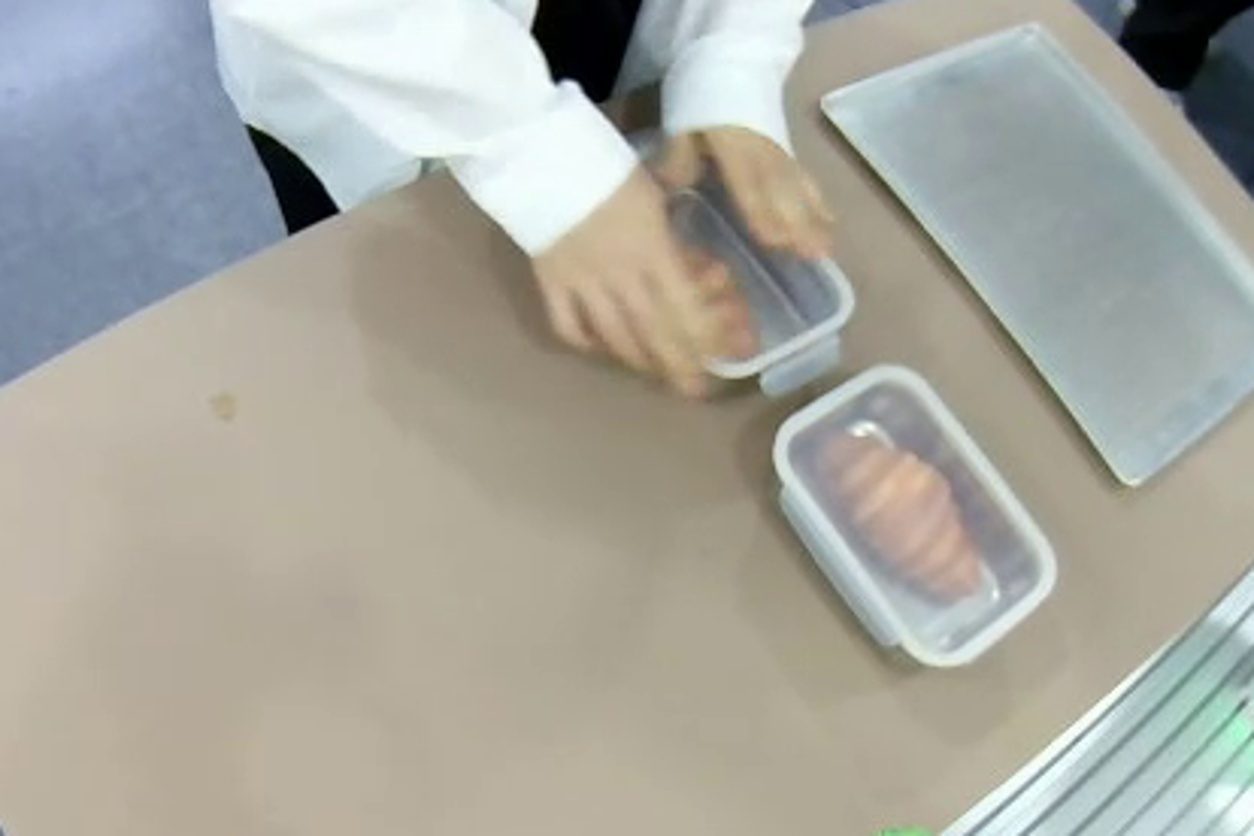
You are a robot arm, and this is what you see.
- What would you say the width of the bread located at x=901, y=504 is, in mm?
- 68 mm
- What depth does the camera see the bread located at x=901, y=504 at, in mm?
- 698 mm
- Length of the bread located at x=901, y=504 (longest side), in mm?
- 143 mm
